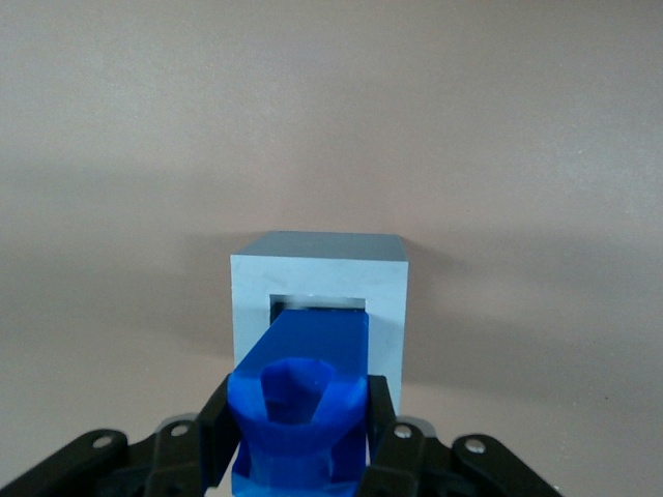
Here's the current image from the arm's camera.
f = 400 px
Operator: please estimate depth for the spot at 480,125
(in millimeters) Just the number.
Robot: 256
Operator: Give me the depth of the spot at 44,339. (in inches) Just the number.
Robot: 12.2
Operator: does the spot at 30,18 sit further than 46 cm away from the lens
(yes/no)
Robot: No
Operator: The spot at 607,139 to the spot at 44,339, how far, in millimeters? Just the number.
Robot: 431
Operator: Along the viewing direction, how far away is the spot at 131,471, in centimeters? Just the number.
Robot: 9.6
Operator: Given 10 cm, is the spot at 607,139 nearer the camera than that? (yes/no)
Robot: No
